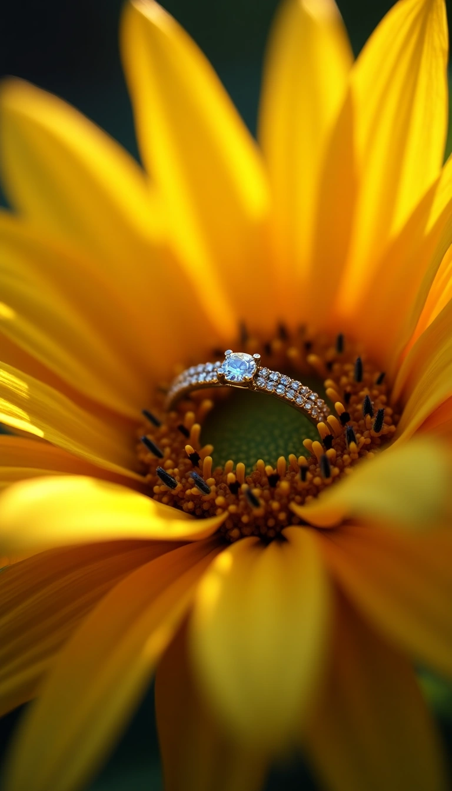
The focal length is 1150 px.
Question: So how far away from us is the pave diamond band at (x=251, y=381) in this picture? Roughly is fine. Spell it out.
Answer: fourteen centimetres

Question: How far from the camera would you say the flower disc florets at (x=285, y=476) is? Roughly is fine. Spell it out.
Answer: fourteen centimetres

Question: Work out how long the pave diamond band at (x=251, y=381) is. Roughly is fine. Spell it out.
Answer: two centimetres

